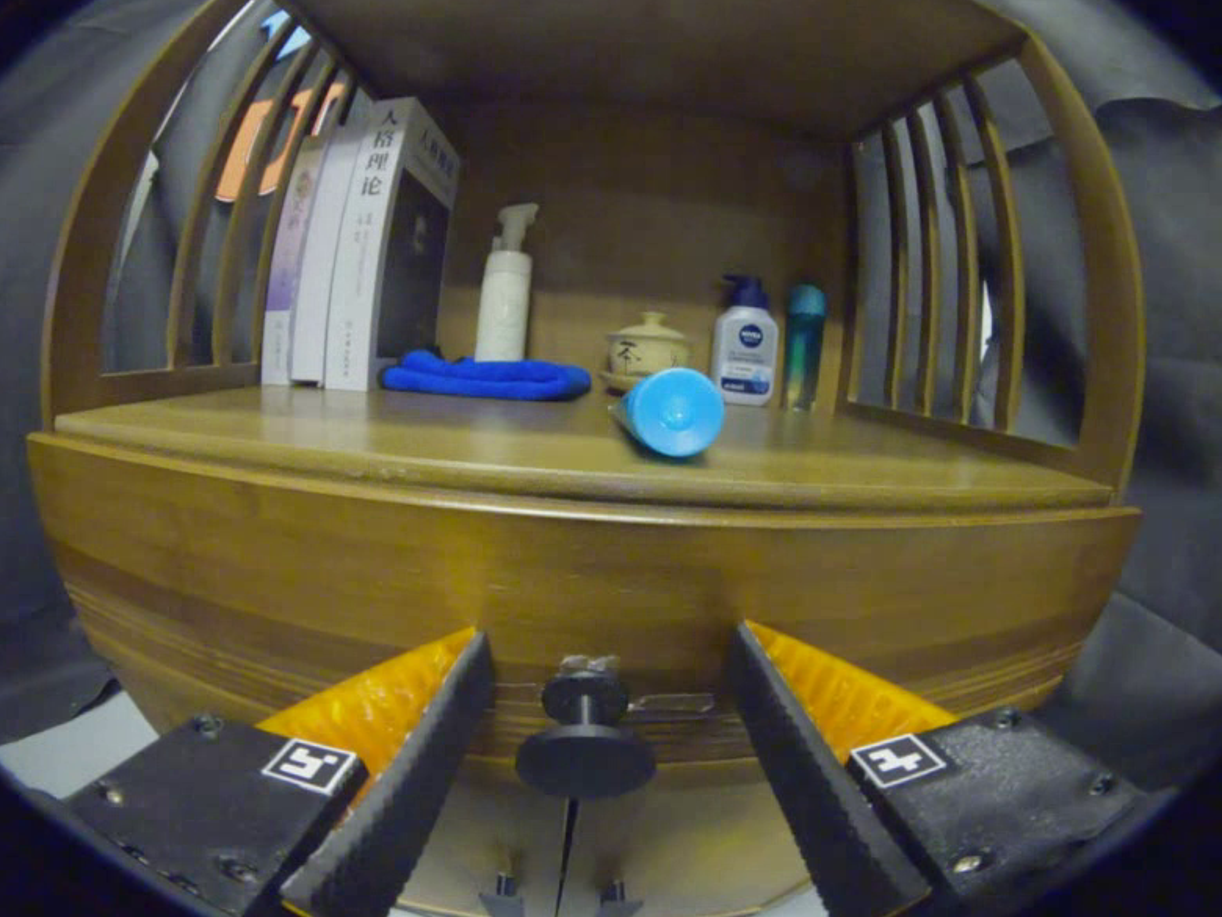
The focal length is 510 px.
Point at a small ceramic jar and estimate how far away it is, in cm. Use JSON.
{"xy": [644, 348], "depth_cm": 40.6}
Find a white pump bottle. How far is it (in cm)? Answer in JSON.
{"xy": [506, 290], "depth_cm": 41.7}
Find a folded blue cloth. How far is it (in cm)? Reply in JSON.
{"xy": [486, 376], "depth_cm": 34.3}
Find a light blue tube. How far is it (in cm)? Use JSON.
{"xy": [674, 413], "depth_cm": 16.3}
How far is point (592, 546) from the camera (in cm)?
13.3
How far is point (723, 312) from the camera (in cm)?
47.4
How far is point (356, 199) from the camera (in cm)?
28.9
